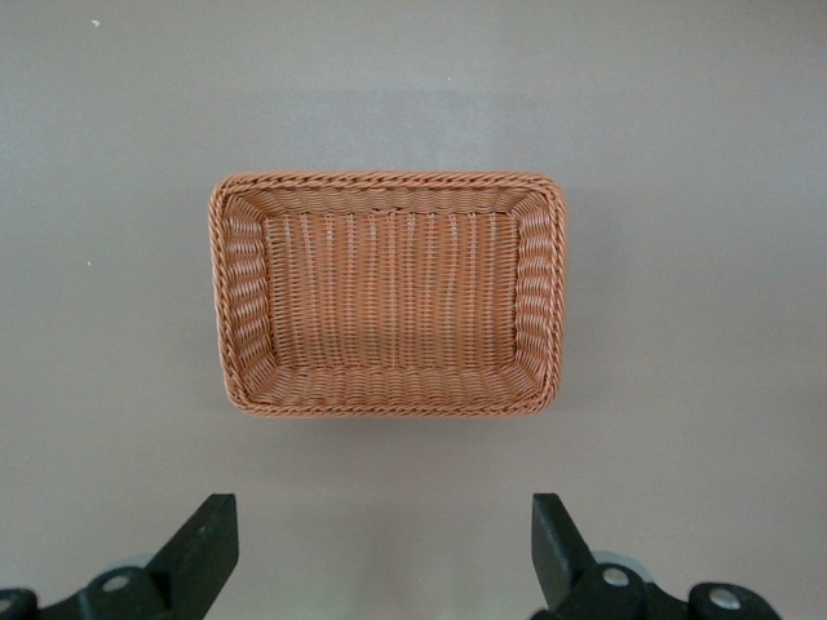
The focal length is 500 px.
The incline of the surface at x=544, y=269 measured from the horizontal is 70°.
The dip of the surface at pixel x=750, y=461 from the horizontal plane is 0°.
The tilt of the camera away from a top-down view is 9°.
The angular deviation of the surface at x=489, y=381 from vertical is 23°.
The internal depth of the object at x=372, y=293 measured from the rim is 5.9 cm.
